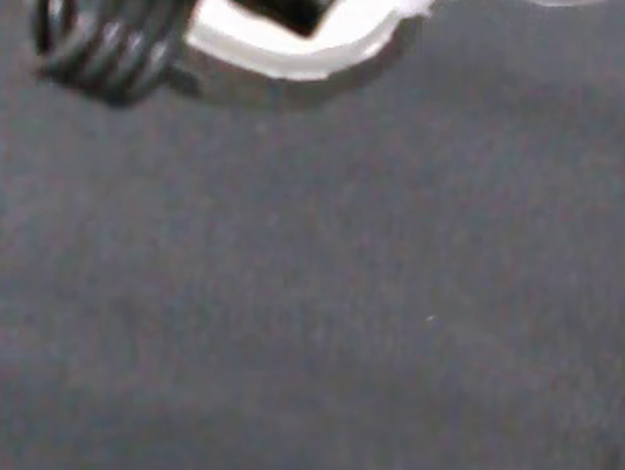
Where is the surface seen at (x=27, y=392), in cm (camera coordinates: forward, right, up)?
(21.7, -4.8, -2.7)

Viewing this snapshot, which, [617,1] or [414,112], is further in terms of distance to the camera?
[617,1]

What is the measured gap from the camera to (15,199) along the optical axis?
9.61 inches

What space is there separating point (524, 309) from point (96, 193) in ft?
0.276

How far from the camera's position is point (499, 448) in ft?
0.696

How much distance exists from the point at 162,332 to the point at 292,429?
3.0cm

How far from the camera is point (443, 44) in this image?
0.910ft

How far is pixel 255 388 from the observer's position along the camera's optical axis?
219 mm

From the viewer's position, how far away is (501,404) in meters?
0.218

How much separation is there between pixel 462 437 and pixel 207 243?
62mm

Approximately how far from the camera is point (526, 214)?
0.247 metres

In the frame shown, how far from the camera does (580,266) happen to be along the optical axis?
0.784ft

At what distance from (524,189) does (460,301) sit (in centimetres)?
3.2

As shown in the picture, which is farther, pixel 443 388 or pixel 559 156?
pixel 559 156

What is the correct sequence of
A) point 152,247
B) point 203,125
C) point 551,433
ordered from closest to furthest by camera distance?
1. point 551,433
2. point 152,247
3. point 203,125

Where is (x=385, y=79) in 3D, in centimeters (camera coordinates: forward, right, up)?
(26.9, 1.6, 3.3)

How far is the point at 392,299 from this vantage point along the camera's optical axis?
23.2 centimetres

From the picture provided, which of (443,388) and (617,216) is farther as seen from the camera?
(617,216)

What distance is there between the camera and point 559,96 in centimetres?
26.9

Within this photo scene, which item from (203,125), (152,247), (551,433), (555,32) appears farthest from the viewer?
(555,32)

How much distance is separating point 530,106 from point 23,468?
12.7cm

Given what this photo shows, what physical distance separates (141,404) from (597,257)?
9.0 centimetres

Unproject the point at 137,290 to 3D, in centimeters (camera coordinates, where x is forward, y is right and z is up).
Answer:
(23.1, -3.1, -1.0)
